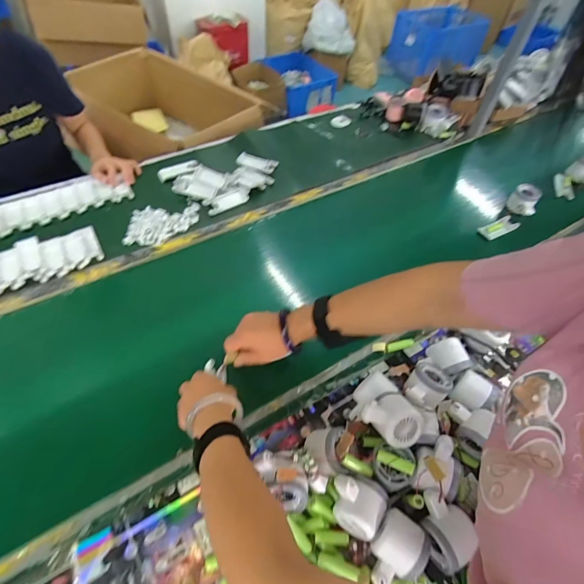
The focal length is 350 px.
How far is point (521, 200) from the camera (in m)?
0.85
